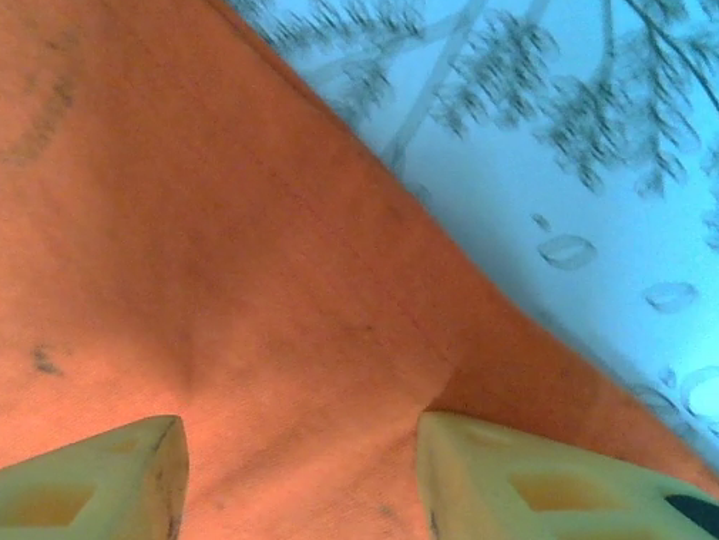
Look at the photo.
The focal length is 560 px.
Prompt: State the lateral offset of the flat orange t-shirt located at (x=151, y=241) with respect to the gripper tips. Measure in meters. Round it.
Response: Roughly 0.03 m to the left for the flat orange t-shirt located at (x=151, y=241).

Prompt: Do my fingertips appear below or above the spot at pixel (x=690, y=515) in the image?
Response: In the image, the fingertips are above the spot at pixel (x=690, y=515).

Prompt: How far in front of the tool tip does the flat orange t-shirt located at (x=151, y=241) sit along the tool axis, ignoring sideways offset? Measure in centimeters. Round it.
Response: That'd be 2 cm.

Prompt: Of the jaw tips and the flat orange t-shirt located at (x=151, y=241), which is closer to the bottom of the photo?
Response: The jaw tips are closer to the bottom edge than the flat orange t-shirt located at (x=151, y=241).

